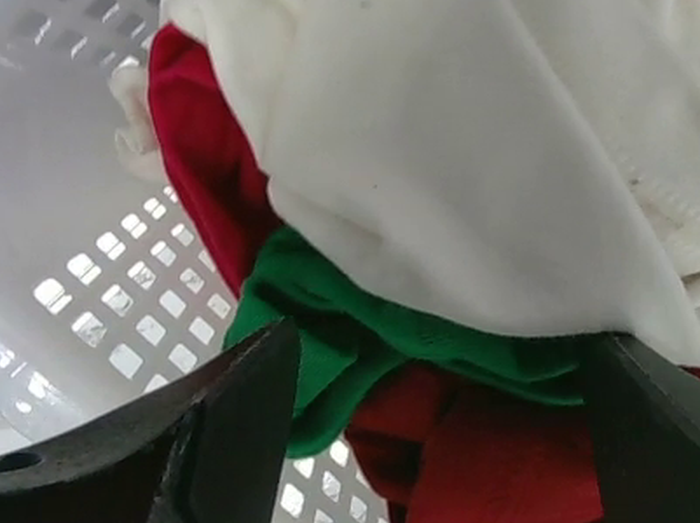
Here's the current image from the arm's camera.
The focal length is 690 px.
Q1. For a robot that picked up the white slotted basket at pixel 58,272, which way would it carry it to reach the cloth at pixel 535,107, left or right in the frame?
A1. Right.

Q2. Image-space vertical direction needed to move the cloth at pixel 535,107 onto the white slotted basket at pixel 58,272: up or down?
A2. Down.

Q3. Does the gripper overshoot the cloth at pixel 535,107 with its fingertips when it advances 10 millimetres in its pointing direction?
A3. Nope.

